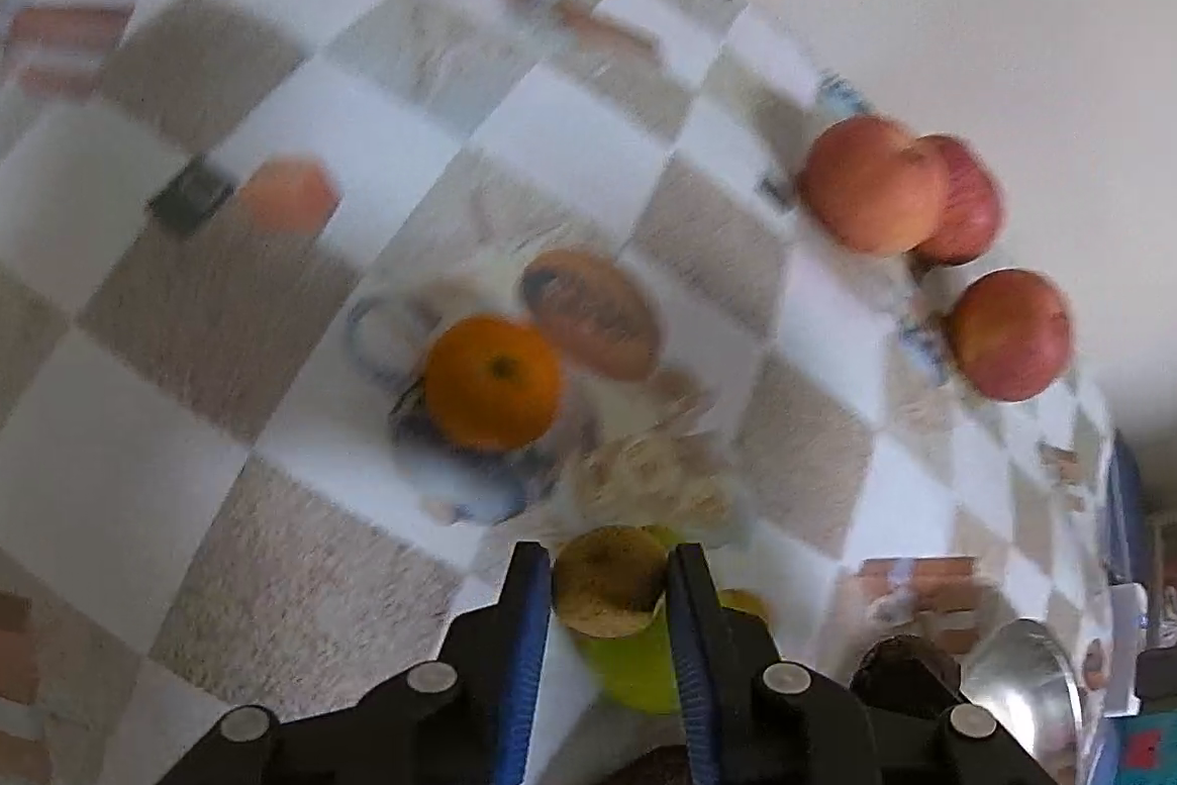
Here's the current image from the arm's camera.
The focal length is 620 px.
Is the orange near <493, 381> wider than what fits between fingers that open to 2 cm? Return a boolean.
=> true
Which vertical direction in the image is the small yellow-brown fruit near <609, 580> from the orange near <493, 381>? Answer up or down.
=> down
